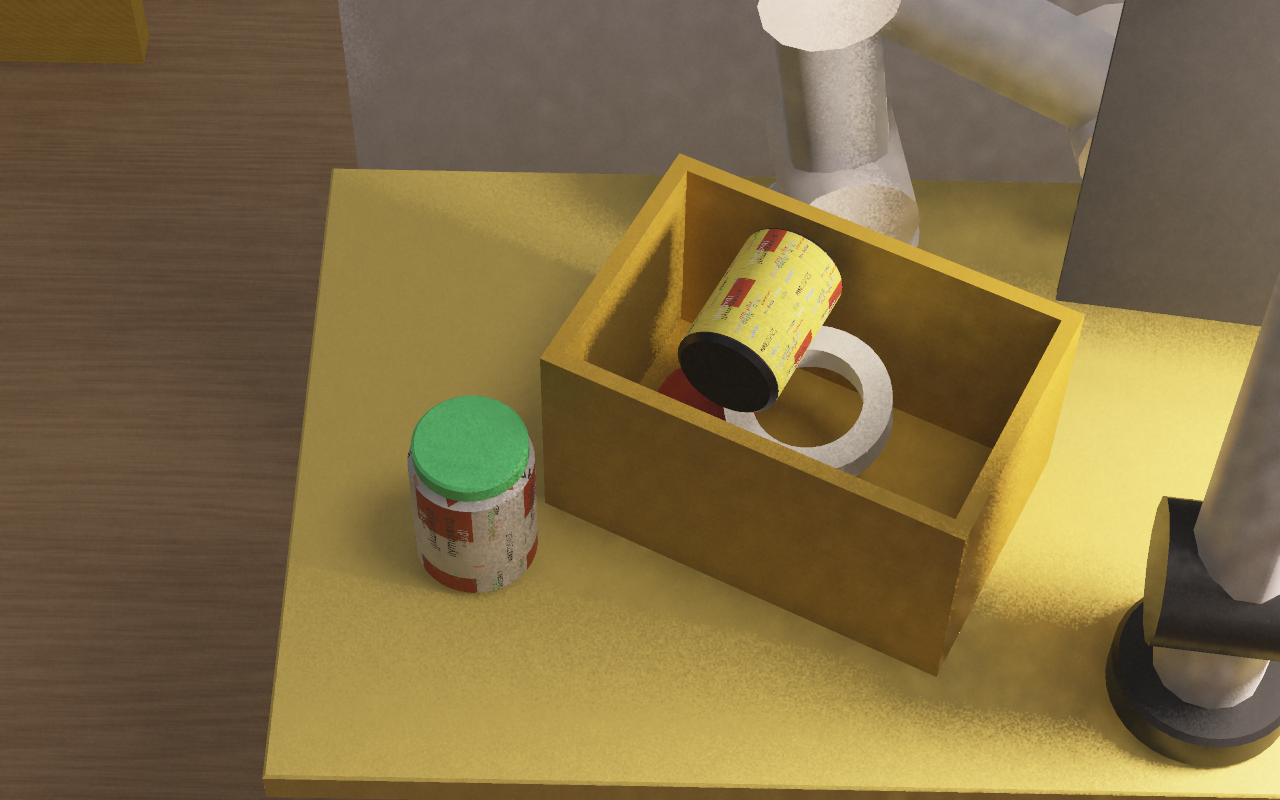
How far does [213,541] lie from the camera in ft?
9.04

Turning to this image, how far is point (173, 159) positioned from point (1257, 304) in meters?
1.69

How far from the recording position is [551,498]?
5.844 ft

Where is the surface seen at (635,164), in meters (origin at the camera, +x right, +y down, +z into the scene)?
(-0.004, -0.206, 2.231)

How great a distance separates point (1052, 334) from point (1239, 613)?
0.24 meters

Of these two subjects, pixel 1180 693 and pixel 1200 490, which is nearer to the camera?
pixel 1180 693

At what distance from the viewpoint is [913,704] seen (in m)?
1.70

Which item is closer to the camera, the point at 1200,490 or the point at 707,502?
the point at 707,502

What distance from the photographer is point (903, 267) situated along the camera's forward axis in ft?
5.62

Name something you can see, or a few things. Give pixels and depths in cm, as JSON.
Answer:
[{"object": "jar", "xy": [473, 494], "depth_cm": 164.7}]

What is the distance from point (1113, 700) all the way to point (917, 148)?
0.67 m

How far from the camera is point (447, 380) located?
1851 millimetres

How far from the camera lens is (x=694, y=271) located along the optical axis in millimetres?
1831

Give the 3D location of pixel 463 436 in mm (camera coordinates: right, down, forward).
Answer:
(-116, 24, 1668)

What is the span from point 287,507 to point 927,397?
114.3cm

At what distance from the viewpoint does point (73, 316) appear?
293.1 cm

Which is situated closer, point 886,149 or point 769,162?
point 886,149

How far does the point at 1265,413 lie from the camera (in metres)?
1.43
